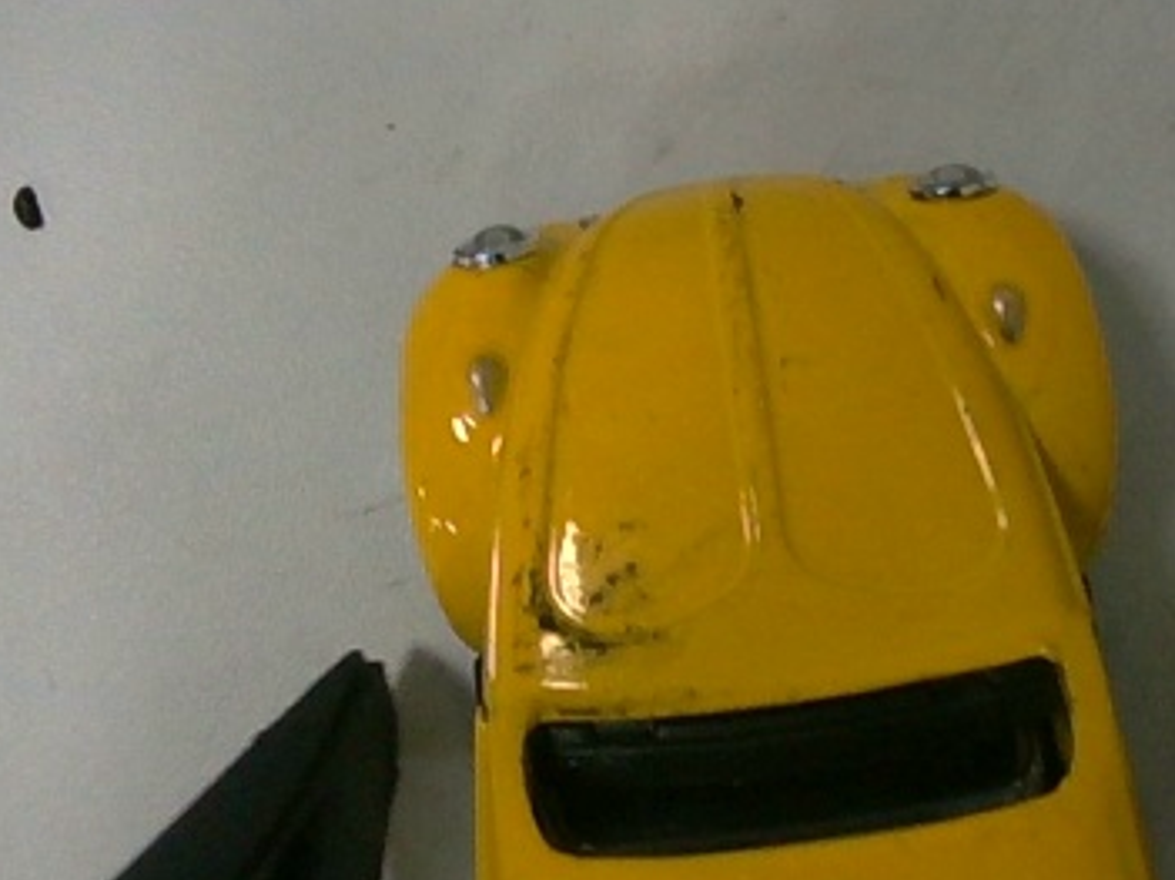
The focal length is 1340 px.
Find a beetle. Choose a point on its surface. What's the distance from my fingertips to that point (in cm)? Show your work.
Where the fingertips would meet: pixel (785, 673), depth: about 10.0 cm
Beetle: pixel (781, 526), depth: about 8.2 cm
Forward = object depth - fingertip depth = 8.2 - 10.0 = -1.8 cm
Right of the fingertips: about -0.2 cm
Down from the fingertips: about -1.3 cm
Total distance = sqrt(forward^2 + right^2 + down^2) = sqrt((-1.8)^2 + (-0.2)^2 + (-1.3)^2) = 2.2 cm
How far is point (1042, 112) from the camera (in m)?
0.110
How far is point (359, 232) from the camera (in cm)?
11.0
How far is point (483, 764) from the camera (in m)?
0.082
